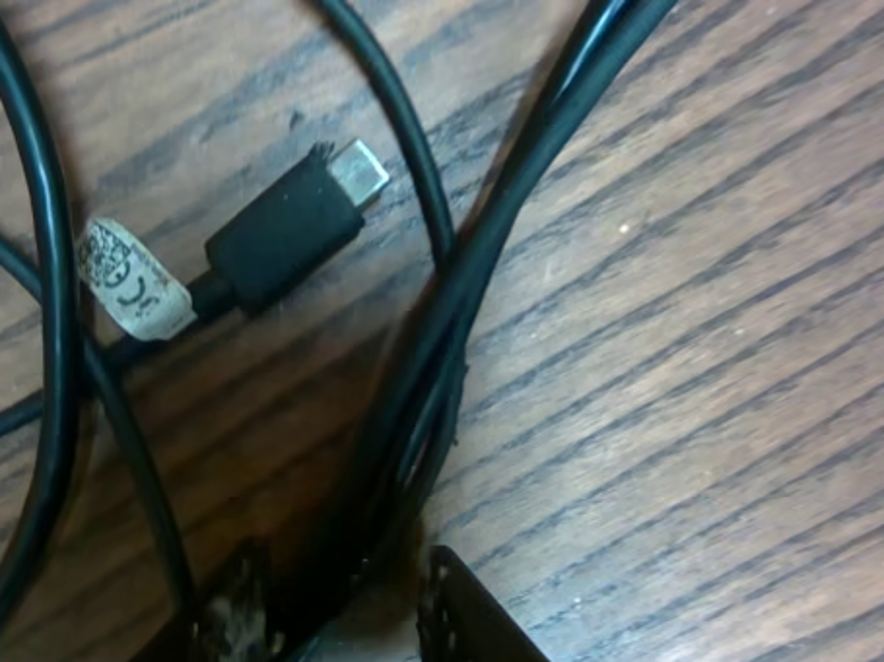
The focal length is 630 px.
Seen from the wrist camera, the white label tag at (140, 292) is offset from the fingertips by 3cm to the left.
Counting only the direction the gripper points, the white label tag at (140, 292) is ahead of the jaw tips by 2cm.
